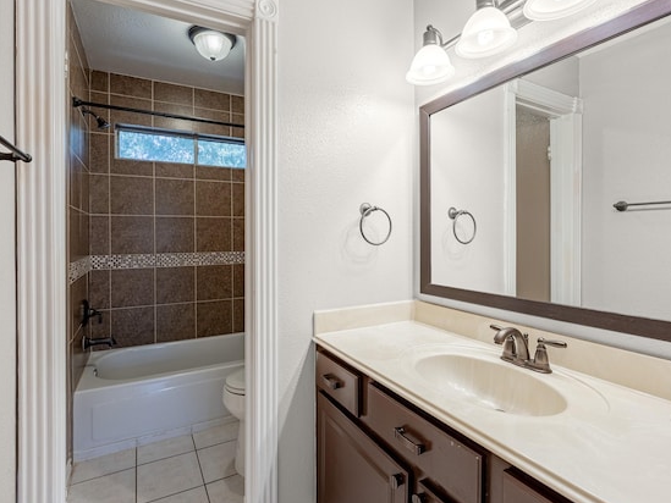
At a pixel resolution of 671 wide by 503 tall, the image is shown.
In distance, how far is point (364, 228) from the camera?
61.3 inches

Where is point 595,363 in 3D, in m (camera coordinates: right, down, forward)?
(0.74, 0.32, 0.99)

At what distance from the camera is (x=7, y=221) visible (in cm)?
95

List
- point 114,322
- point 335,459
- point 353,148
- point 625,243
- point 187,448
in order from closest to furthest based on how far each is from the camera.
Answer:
point 625,243 < point 335,459 < point 353,148 < point 187,448 < point 114,322

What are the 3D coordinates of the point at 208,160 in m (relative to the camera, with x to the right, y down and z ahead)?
(-1.10, -0.79, 3.02)

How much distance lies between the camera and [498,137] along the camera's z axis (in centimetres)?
138

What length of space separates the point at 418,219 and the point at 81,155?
214 cm

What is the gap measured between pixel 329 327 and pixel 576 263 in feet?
2.99

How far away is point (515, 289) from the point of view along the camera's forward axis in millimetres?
1258

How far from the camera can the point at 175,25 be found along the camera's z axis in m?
2.03

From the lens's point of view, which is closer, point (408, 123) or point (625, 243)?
point (625, 243)

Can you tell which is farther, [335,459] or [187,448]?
[187,448]

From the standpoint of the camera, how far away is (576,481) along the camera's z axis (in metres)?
0.57

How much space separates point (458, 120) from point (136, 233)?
2493mm

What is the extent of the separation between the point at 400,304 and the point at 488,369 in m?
0.55

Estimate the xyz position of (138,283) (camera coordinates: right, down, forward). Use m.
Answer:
(-1.56, 0.26, 2.78)

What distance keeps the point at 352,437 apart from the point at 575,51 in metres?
1.41

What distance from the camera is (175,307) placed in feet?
9.58

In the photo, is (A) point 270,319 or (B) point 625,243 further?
(A) point 270,319

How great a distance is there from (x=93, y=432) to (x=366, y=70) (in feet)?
8.03

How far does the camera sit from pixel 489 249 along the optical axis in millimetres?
1412

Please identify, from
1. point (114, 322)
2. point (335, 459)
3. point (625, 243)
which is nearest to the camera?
point (625, 243)

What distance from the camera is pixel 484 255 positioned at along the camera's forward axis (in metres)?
1.43
